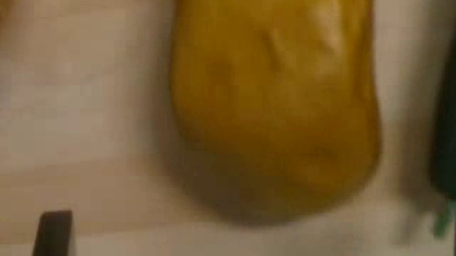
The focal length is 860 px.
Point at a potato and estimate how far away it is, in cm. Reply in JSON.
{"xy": [274, 49], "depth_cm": 22.1}
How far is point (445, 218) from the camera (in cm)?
25.6
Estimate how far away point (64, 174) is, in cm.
27.8
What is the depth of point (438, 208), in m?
0.258
